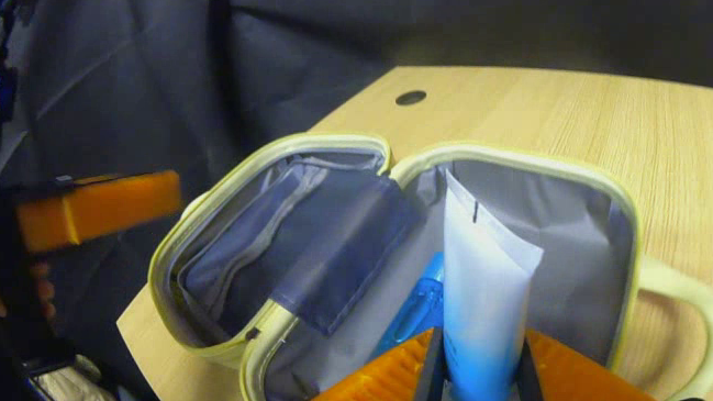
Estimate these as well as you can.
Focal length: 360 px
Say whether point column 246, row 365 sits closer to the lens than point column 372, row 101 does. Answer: Yep
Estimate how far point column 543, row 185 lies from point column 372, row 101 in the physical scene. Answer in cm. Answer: 43.3 cm
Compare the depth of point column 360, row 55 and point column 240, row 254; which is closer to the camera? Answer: Point column 240, row 254
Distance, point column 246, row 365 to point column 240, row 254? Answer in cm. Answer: 17.2 cm
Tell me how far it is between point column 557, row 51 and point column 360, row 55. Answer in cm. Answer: 40.6 cm
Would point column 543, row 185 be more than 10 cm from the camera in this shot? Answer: Yep
